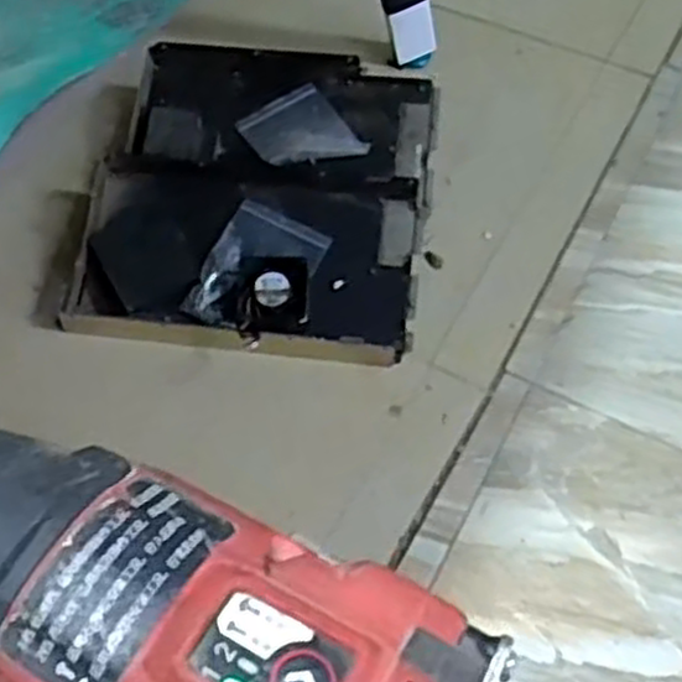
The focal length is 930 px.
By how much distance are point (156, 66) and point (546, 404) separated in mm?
669

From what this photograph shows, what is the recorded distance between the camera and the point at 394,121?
1.22 metres

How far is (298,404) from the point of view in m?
1.02

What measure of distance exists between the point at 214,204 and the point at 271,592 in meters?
1.02

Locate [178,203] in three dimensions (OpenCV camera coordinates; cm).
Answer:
(-19.9, -16.9, 113.2)

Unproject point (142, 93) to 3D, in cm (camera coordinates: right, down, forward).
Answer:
(-26.3, -32.9, 121.7)

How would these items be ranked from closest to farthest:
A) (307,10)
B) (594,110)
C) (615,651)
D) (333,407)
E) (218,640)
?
(218,640), (615,651), (333,407), (594,110), (307,10)

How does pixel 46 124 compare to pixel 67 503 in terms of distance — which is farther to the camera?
pixel 46 124

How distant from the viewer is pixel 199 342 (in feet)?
3.47

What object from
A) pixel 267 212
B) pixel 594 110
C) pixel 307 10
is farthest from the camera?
pixel 307 10

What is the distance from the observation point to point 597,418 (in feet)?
3.44

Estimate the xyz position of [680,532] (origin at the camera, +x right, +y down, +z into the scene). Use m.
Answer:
(0.346, 0.195, 0.987)

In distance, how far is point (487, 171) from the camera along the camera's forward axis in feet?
3.99

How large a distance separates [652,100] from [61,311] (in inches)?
33.34

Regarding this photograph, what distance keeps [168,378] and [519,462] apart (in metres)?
0.40

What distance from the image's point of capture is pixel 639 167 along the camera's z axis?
125.7 centimetres

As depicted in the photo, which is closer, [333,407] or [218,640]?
[218,640]

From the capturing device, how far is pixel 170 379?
3.453 ft

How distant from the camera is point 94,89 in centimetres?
120.6

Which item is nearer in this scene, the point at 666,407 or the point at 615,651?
the point at 615,651

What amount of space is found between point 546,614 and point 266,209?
21.62 inches

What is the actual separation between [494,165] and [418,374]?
33.1cm

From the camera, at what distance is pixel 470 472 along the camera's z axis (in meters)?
1.01
